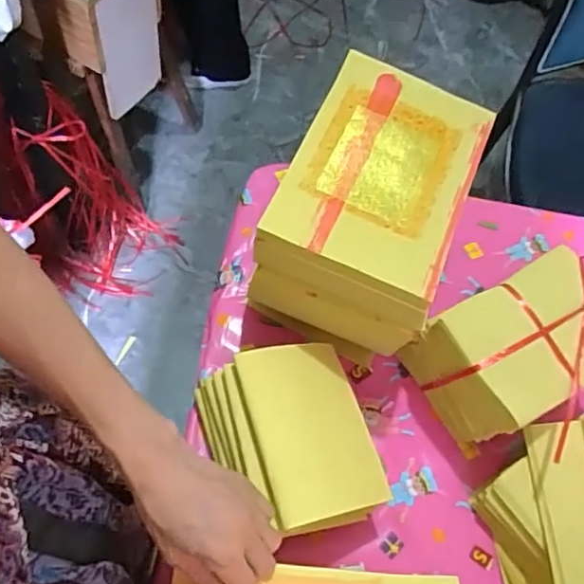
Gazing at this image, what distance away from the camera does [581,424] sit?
22.46 inches

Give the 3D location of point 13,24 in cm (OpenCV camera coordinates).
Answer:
(-43.1, -41.4, 90.9)

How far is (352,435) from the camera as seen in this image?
0.548 m

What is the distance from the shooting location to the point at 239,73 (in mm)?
1800

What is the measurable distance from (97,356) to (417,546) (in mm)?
381

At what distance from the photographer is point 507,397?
0.533 metres

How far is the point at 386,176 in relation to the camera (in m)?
0.550

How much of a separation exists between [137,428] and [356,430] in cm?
22.4

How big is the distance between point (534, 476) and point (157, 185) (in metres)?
1.347

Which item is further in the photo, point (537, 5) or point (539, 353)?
point (537, 5)

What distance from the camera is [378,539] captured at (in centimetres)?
58.3

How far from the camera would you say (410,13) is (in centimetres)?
201.1

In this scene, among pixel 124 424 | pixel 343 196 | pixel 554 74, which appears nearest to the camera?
pixel 124 424

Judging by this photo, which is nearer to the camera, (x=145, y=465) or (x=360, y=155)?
(x=145, y=465)

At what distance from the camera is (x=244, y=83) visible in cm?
183.5

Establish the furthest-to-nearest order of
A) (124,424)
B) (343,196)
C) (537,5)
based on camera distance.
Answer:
(537,5) > (343,196) > (124,424)

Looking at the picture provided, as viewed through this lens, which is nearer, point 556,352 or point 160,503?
point 160,503

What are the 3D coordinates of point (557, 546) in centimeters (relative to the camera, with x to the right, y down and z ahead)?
(23.8, 22.9, 53.1)

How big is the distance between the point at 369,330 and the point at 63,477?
30.1 centimetres

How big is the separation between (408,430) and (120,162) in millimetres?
1107

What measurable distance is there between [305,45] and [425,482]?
164.6cm

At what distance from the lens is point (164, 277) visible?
5.062 feet

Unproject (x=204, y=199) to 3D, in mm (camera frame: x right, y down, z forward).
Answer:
(-246, -257, 1643)
